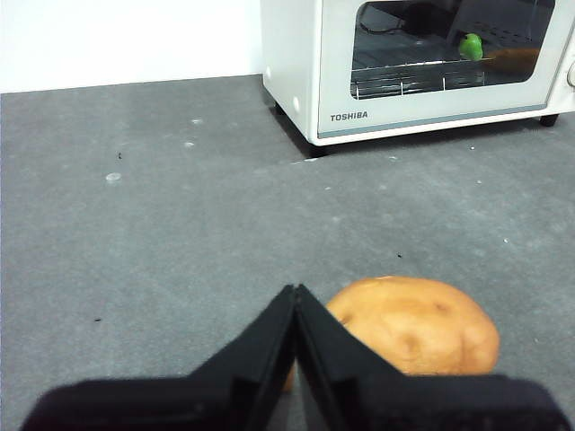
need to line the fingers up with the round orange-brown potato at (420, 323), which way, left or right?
right
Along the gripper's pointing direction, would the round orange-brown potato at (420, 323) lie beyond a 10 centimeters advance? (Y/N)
N
